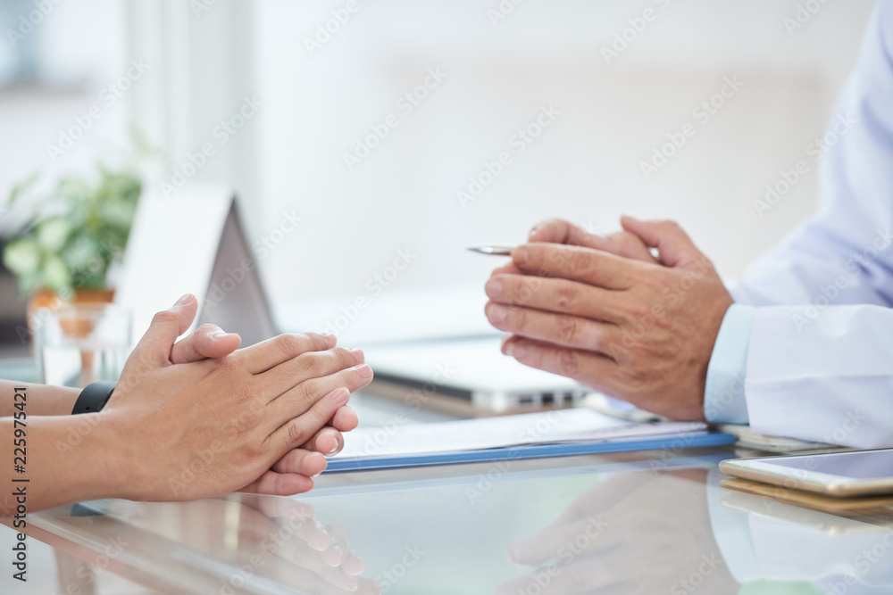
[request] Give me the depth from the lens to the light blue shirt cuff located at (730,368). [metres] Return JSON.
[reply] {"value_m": 0.928}
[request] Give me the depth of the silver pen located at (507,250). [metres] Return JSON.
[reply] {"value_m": 0.966}
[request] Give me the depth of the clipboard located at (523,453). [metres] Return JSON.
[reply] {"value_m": 0.841}
